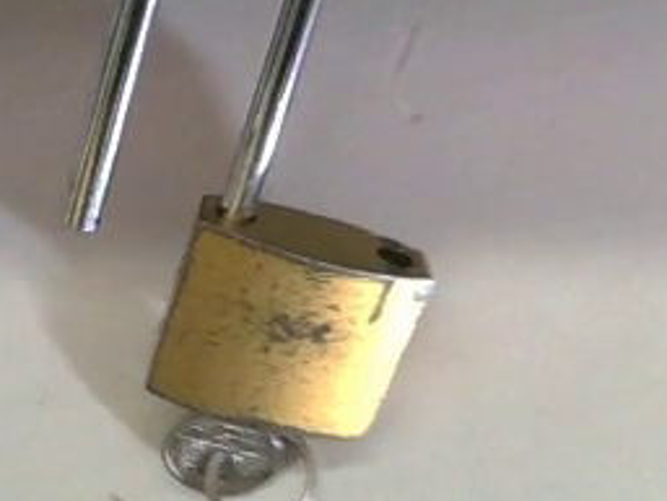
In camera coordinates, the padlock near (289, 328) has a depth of 5.0in.
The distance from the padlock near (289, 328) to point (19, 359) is 1.8in.
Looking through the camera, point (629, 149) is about 5.7in away.
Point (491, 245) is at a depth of 5.7in.
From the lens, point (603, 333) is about 5.7in away.
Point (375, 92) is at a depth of 5.8in.
